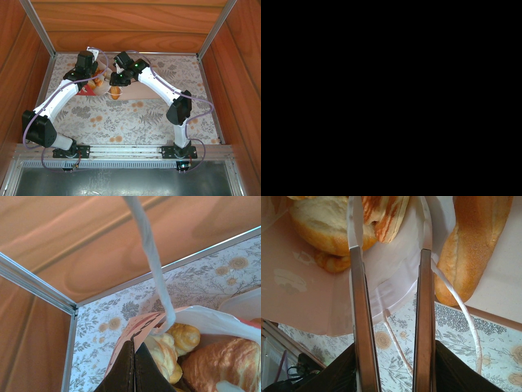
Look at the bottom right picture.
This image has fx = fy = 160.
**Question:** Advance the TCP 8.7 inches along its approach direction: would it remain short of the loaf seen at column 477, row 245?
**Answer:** no

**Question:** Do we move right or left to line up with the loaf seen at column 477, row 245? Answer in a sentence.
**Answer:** In this image, the loaf seen at column 477, row 245 sits on the gripper's right.

